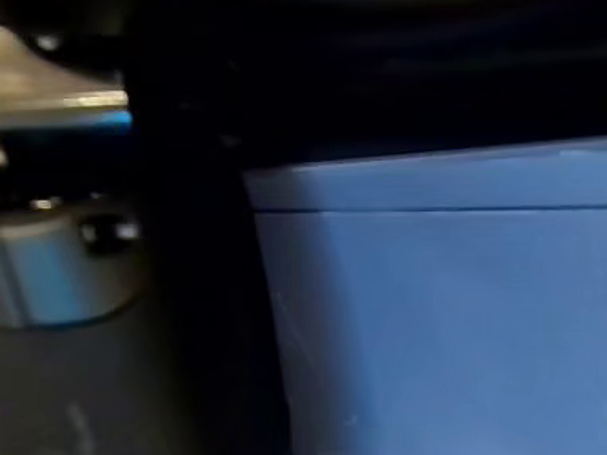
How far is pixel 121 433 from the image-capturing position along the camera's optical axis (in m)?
0.059

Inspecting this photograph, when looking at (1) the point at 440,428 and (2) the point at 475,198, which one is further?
(1) the point at 440,428

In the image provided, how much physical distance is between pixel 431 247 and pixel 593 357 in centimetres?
2.6

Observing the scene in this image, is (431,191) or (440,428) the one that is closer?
(431,191)

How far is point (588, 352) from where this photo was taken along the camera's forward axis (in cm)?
5.6

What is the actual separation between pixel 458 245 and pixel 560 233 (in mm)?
14

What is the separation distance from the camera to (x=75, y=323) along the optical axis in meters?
0.057

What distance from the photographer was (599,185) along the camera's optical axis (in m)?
0.050

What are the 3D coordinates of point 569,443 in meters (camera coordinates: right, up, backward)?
(0.046, -0.037, -0.074)

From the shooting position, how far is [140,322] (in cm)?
5.7

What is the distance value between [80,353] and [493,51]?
5.8 cm

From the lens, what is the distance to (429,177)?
61 millimetres

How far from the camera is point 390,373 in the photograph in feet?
0.265

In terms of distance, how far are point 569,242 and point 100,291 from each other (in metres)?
0.052

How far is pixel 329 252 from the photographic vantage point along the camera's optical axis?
71 millimetres

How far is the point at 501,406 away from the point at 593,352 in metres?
0.026

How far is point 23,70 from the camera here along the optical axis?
61mm

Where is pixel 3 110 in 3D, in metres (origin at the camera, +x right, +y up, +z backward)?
(-0.033, 0.013, -0.062)

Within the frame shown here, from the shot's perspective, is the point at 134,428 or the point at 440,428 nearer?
the point at 134,428

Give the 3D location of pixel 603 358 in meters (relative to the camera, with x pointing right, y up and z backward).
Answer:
(0.039, -0.017, -0.056)
